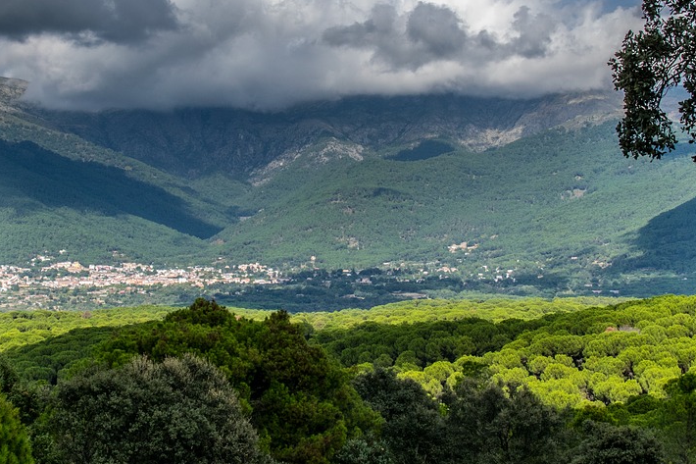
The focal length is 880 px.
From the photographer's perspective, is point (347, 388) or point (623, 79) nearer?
point (623, 79)

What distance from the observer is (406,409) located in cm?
4063

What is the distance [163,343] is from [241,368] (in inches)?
127

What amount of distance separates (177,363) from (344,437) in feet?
46.9

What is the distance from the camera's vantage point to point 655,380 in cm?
6764

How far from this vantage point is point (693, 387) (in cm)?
4693

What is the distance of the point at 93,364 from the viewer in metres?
32.0

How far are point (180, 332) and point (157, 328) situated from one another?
4.63 ft

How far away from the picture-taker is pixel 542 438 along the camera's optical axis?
35932mm

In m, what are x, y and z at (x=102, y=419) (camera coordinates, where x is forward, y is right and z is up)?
(18.67, -5.29, -4.03)

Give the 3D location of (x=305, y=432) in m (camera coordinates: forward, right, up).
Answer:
(35.02, -1.74, -7.87)

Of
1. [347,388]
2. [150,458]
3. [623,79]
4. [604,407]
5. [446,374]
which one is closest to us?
[623,79]

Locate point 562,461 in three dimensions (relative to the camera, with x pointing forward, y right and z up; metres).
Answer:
(34.19, 7.91, -8.54)

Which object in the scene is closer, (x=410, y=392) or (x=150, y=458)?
(x=150, y=458)

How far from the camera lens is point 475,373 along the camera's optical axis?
4859 cm

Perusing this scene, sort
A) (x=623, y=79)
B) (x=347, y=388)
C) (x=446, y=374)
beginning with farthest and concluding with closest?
1. (x=446, y=374)
2. (x=347, y=388)
3. (x=623, y=79)

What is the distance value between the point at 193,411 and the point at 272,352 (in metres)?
17.6

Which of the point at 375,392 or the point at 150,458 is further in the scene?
the point at 375,392

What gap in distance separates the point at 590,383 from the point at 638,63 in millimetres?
60925

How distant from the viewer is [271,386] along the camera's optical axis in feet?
119

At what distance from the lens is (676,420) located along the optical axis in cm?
4593

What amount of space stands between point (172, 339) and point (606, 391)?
41.9 metres

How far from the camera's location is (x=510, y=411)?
3590 centimetres
